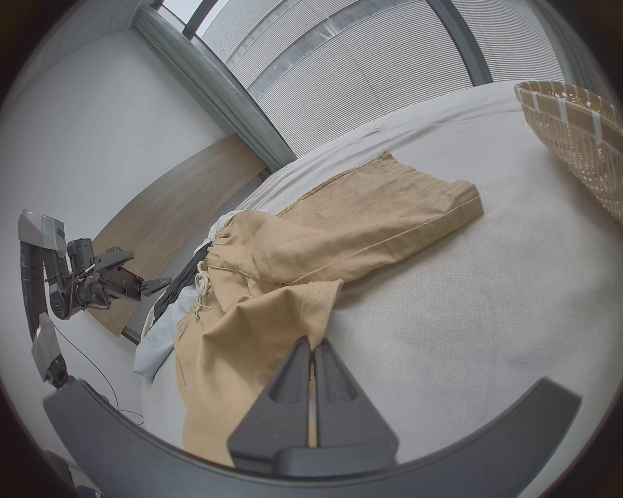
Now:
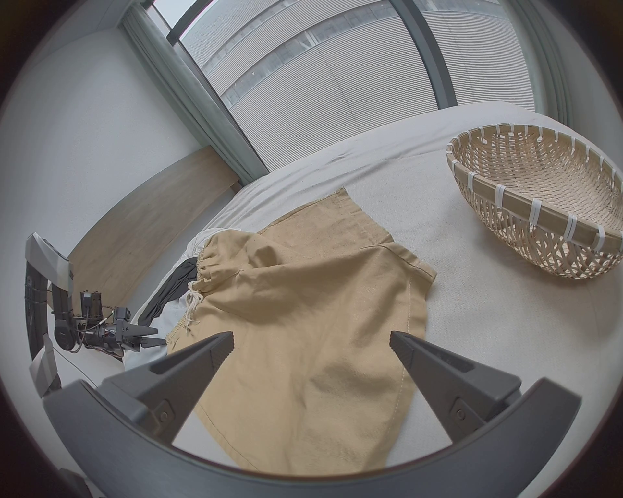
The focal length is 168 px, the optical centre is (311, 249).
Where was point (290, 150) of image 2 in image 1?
[318, 134]
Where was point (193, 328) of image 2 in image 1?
[203, 315]
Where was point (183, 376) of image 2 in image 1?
on the gripper
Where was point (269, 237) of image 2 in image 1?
[298, 212]
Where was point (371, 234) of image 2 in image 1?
[438, 192]
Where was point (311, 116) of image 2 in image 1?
[339, 97]
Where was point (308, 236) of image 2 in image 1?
[347, 204]
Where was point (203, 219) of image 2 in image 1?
[230, 207]
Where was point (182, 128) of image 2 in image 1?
[207, 118]
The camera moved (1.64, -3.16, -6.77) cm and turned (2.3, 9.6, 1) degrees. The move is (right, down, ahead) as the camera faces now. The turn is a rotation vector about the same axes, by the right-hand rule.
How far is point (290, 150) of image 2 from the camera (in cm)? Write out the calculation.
In image 1: (318, 134)
Lens distortion: too large to triangulate
Depth ≈ 115.9 cm
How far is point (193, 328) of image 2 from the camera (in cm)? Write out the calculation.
In image 1: (203, 315)
Lens distortion: too large to triangulate
Depth ≈ 28.7 cm
